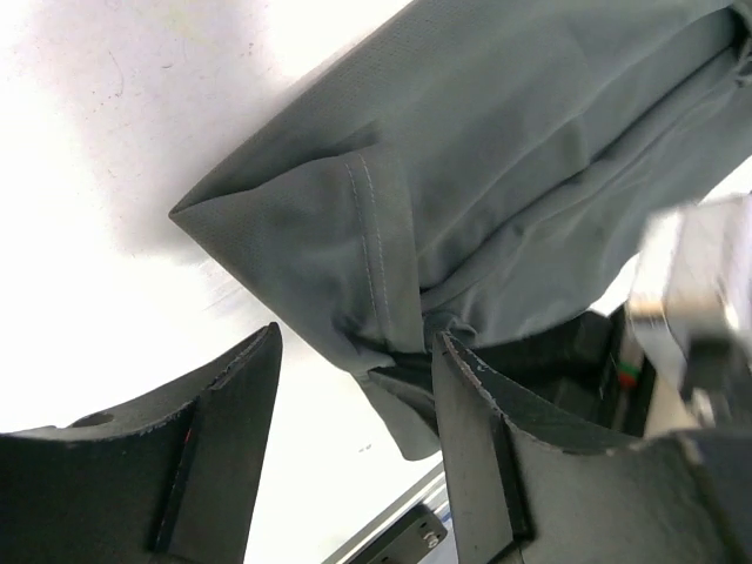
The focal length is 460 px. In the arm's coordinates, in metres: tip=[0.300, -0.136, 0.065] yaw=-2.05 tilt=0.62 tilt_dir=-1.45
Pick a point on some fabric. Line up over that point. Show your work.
Fabric: at (465, 179)
Where the gripper would land: (302, 276)
Error right in the picture ~ 0.085 m
Error up in the picture ~ 0.024 m
Picture right, in the arm's axes = (cos(yaw), sin(yaw)) = (cos(-2.05), sin(-2.05)) = (-0.461, -0.887)
Picture up, in the arm's axes = (-sin(yaw), cos(yaw)) = (0.887, -0.461)
Move = error right * picture right + error up * picture up = 0.085 * (-0.461, -0.887) + 0.024 * (0.887, -0.461) = (-0.018, -0.086) m
Goal = tip + move = (0.300, -0.136) + (-0.018, -0.086) = (0.282, -0.222) m
Length of the move = sqrt((-0.018)**2 + (-0.086)**2) = 0.088 m
Lined up already (within 0.02 m)? 0.088 >= 0.02, so no
